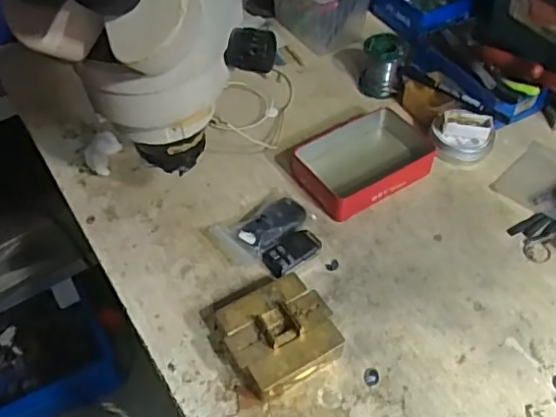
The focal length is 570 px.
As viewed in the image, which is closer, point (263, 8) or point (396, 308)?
point (396, 308)

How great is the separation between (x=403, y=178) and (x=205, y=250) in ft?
0.69

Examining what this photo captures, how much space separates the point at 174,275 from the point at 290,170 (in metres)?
0.18

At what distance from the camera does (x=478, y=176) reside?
1.972 ft

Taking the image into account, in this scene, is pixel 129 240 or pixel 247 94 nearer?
pixel 129 240

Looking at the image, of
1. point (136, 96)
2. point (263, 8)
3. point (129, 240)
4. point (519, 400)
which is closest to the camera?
point (136, 96)

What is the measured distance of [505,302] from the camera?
0.50 metres

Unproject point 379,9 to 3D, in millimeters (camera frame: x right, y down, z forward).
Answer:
(145, -284, 812)

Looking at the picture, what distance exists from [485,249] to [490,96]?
173 millimetres

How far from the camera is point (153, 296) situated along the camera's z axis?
52.5cm

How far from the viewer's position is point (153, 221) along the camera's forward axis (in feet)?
1.87

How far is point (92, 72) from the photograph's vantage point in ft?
1.29

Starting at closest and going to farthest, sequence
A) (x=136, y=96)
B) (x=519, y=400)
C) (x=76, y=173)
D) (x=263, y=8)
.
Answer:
1. (x=136, y=96)
2. (x=519, y=400)
3. (x=76, y=173)
4. (x=263, y=8)

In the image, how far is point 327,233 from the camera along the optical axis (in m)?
0.56

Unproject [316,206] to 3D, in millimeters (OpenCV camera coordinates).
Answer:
(38, -2, 570)

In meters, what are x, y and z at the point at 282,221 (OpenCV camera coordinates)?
(0.004, 0.012, 0.541)

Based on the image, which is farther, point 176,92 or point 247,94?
point 247,94

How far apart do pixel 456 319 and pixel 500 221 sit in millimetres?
127

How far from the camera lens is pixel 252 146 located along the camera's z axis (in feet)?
2.07

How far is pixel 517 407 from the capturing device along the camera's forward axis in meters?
0.45

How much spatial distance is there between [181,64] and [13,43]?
18.48 inches

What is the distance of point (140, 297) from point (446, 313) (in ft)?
0.91

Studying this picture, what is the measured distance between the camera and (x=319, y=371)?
465 millimetres
